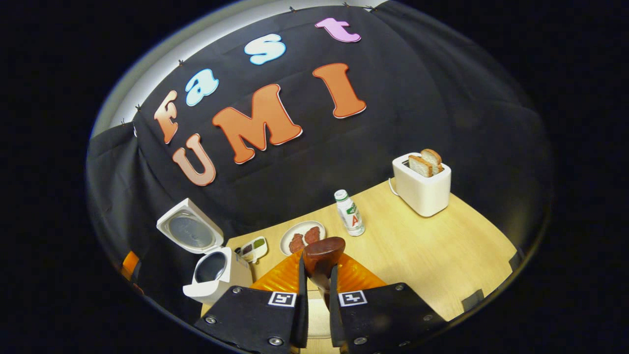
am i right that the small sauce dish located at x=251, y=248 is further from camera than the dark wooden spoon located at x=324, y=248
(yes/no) yes
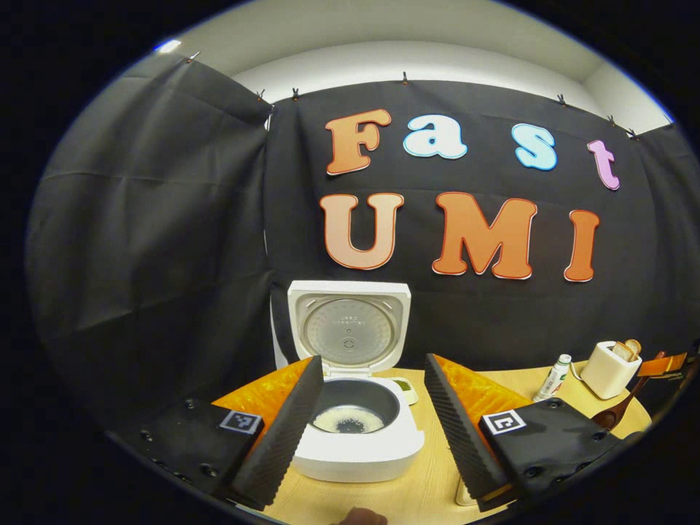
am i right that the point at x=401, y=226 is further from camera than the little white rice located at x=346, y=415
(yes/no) yes
